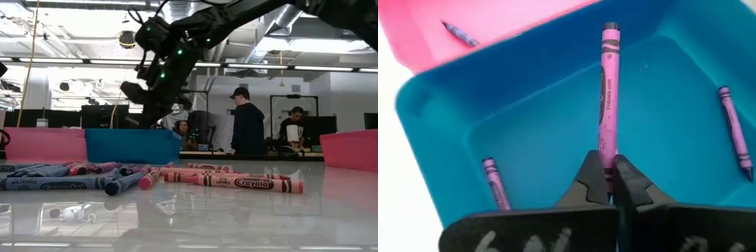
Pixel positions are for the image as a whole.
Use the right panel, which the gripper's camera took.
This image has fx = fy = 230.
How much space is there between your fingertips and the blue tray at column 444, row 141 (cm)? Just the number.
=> 12.3
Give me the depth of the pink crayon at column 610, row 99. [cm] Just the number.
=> 9.9
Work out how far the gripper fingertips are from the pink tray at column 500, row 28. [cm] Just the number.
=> 19.8
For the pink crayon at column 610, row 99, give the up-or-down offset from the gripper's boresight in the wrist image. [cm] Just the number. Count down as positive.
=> -3.2
